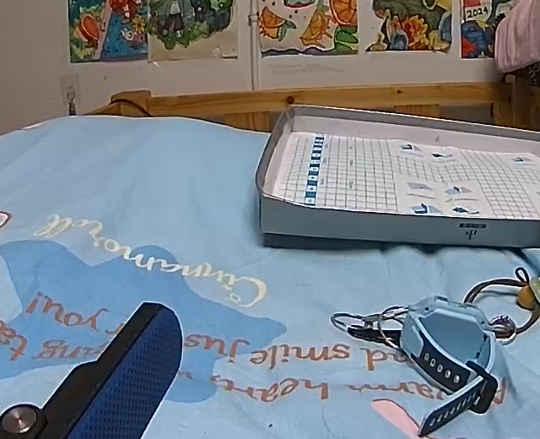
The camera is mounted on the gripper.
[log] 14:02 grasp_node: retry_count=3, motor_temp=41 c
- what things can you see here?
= a bed with a printed sheet, a shallow box, a watch, key rings, pictures on the wall and part of a gripper
- Depth estimate for the green-yellow charm at (529, 300), please. [cm] Number only.
= 35
- Using depth, how far is the green-yellow charm at (529, 300) from the grey shallow tray at (407, 232) (cm)? Number only.
= 12
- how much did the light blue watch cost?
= can't tell from a photo
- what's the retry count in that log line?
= the retry count is 3.
- Guess how far the spot at pixel (84, 6) is from the lens. [cm] Number only.
= 131
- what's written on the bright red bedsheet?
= the bedsheet is actually light blue, and the writing on it includes "cinnamoroll".
